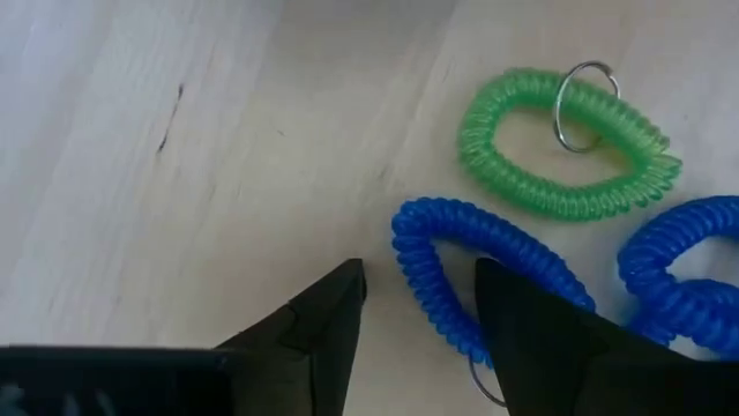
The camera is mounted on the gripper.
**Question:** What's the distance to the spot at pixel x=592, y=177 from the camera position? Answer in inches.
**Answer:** 4.4in

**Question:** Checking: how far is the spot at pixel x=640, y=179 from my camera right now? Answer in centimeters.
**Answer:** 10.4cm

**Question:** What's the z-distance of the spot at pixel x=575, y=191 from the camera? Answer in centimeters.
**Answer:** 10.6cm

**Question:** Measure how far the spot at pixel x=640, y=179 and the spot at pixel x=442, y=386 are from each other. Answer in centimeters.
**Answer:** 8.2cm

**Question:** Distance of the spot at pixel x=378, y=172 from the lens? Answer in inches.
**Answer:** 4.4in

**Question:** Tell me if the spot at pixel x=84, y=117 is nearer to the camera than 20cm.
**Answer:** Yes

